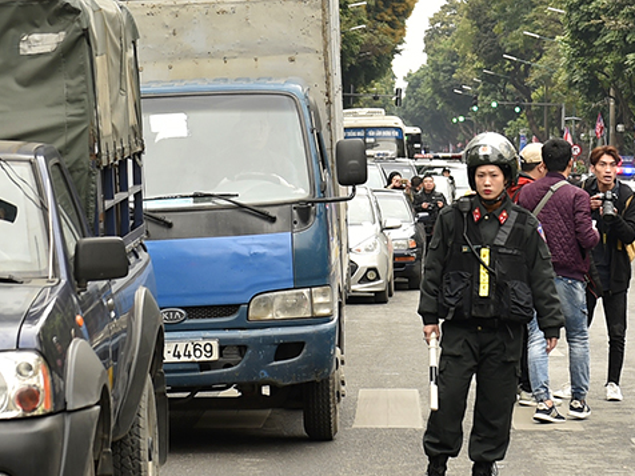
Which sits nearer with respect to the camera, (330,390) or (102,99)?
(102,99)

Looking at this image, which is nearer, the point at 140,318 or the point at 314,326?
the point at 140,318

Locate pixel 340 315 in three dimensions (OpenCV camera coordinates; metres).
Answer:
(0.15, 0.49, 11.52)

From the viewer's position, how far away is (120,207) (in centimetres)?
934

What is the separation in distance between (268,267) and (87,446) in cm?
468

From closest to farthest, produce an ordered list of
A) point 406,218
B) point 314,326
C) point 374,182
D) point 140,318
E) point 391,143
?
point 140,318 < point 314,326 < point 406,218 < point 374,182 < point 391,143

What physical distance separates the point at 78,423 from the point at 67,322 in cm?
44

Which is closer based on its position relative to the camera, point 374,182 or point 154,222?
point 154,222

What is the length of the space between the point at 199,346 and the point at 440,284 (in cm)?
212

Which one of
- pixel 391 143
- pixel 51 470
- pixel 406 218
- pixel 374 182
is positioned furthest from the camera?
pixel 391 143

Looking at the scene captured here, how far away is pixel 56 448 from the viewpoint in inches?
230

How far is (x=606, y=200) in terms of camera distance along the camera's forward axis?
1264 cm

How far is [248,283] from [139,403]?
2.91 metres

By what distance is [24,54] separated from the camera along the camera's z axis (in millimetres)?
8402

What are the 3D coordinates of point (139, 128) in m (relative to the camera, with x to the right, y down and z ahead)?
(-0.95, -0.59, 9.90)

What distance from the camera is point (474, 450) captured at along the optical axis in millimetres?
9008

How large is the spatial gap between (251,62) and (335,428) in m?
4.33

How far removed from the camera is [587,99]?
77.4m

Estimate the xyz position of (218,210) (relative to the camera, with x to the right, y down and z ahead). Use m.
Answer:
(-0.59, -0.17, 10.89)

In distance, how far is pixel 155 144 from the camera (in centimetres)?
1140

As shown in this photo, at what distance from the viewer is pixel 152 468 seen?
836 centimetres

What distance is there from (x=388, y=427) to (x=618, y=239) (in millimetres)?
2265

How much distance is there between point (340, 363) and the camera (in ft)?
38.1
